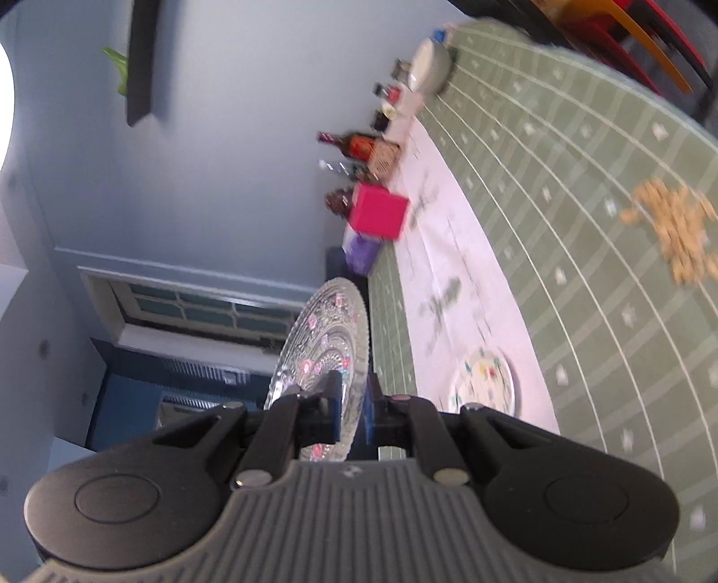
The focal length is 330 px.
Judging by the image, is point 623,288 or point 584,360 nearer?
point 623,288

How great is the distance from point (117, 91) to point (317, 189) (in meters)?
0.851

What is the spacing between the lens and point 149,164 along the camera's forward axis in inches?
40.18

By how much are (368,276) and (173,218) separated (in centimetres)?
85.4

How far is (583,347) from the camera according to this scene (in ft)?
0.889

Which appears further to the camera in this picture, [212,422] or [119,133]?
[119,133]

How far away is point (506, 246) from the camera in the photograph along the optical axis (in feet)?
1.377

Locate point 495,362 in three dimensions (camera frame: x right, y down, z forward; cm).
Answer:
(18.3, 7.7, 39.9)

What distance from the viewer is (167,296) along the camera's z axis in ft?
6.043

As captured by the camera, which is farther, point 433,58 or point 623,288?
point 433,58

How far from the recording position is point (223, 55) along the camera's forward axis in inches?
29.99

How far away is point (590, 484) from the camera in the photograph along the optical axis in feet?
0.150

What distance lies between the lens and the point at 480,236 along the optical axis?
19.18 inches

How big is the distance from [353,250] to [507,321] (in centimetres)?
67.4

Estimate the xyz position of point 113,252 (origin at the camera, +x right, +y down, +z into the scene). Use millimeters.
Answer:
(-1171, -243, 1334)

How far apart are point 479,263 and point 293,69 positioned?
816 mm

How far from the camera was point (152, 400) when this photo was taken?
232.0 centimetres

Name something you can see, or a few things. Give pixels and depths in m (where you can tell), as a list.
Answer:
- table [516, 157]: 0.407 m
- clear glass plate [325, 332]
